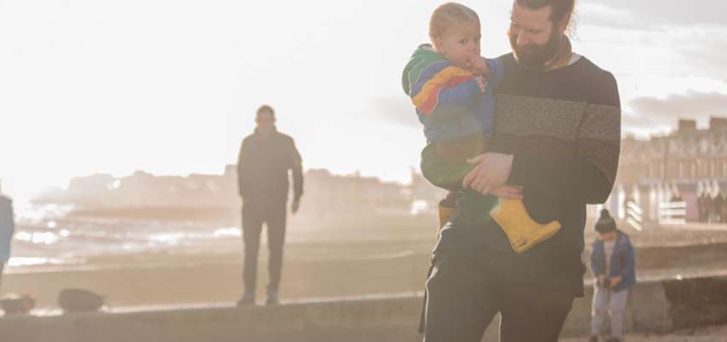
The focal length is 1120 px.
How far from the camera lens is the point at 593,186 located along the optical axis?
365 cm

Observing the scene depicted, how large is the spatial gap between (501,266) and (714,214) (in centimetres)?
4655

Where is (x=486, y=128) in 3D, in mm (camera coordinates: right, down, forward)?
(400, -137, 3646)

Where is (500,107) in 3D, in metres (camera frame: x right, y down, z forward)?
(0.45, -0.21, 3.67)

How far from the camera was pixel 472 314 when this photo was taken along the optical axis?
356 centimetres

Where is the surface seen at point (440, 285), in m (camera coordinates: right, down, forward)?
(0.25, 0.37, 3.59)

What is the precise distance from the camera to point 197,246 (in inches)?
2210

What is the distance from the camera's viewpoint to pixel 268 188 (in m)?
11.5

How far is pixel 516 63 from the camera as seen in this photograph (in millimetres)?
3765

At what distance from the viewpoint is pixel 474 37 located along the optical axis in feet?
12.0

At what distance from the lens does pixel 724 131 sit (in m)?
76.2

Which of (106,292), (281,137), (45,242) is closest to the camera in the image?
(281,137)

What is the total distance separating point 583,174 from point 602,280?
7.91 m

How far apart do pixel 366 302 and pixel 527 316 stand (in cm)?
813

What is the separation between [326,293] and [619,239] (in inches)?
572

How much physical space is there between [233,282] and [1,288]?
5.61m

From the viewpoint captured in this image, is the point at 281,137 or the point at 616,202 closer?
the point at 281,137

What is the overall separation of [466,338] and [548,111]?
778mm

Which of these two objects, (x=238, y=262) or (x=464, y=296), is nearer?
(x=464, y=296)

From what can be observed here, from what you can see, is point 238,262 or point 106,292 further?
point 238,262

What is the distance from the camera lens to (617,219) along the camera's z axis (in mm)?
63271

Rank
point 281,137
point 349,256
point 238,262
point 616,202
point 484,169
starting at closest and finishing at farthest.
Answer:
point 484,169 < point 281,137 < point 238,262 < point 349,256 < point 616,202

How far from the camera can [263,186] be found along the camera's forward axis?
37.6 ft
